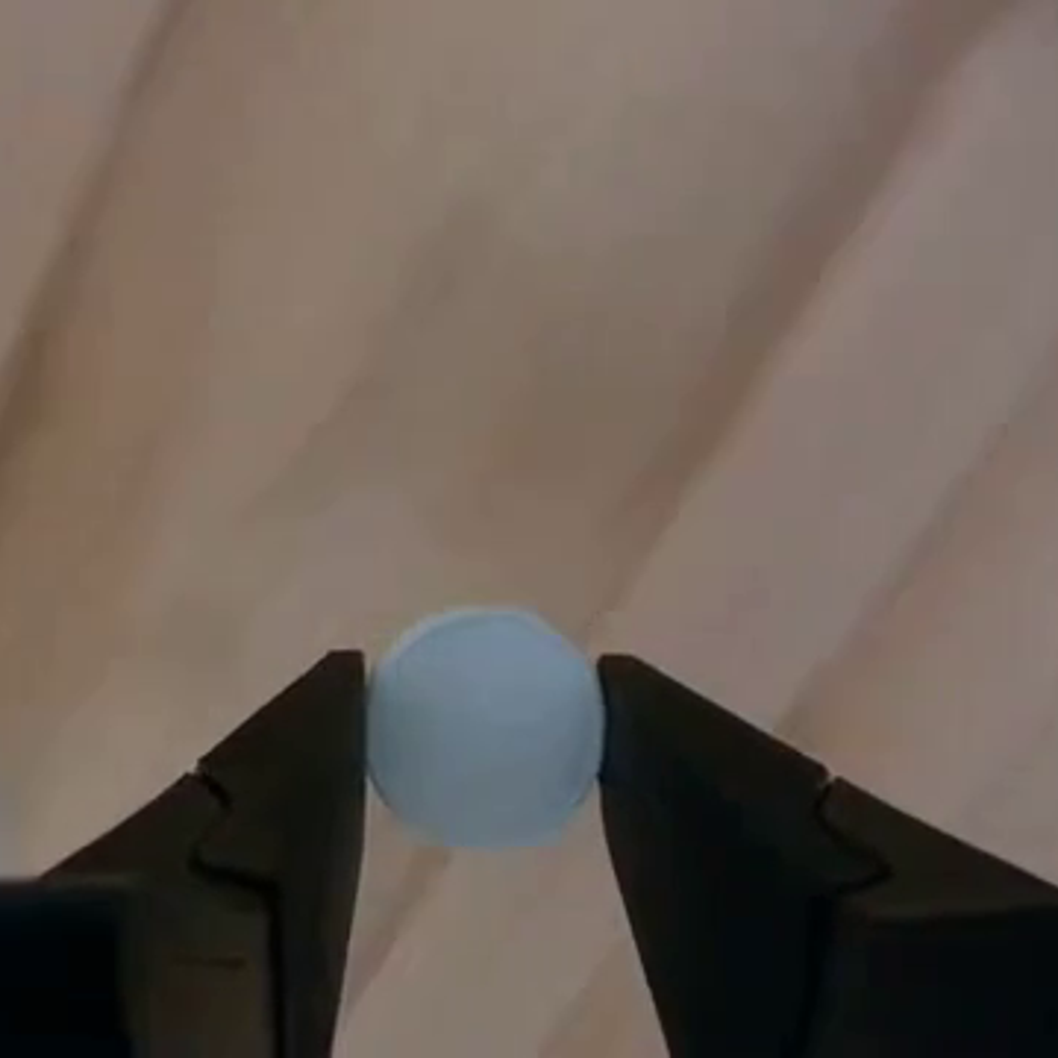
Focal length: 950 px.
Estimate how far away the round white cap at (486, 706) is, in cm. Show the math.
True size ~ 2.8 cm
Endpoints: (486, 609), (486, 844)
Size in pixels = 844 - 609 = 235 px
Depth = focal length * true size / size in pixels = 950 * 2.8 / 235 = 11.3 cm
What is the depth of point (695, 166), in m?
0.190
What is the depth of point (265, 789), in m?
0.071
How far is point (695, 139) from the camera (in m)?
0.189
